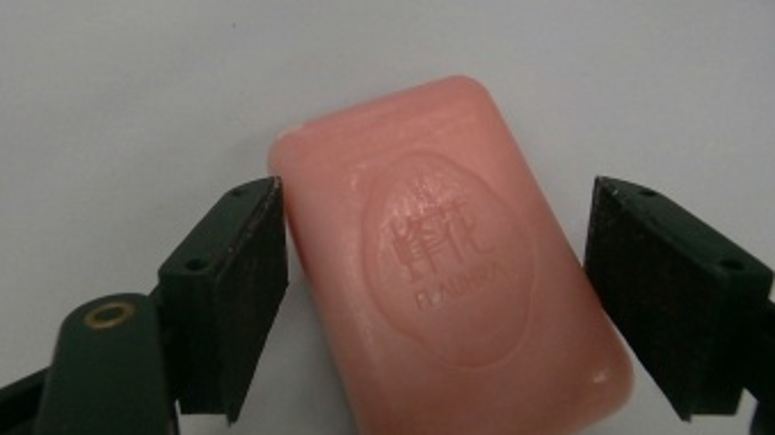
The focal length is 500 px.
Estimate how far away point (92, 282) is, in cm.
11.8
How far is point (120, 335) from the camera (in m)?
0.06
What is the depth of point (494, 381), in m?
0.09
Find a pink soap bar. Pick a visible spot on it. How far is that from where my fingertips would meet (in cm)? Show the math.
Where the fingertips would meet: pixel (426, 216), depth ≈ 11.4 cm
Pink soap bar: pixel (483, 362), depth ≈ 9.1 cm
Forward = object depth - fingertip depth = 9.1 - 11.4 = -2.3 cm
Right of the fingertips ≈ 0.9 cm
Down from the fingertips ≈ 2.5 cm
Total distance = √(forward² + right² + down²) = √((-2.3)² + 0.9² + 2.5²) = 3.5 cm
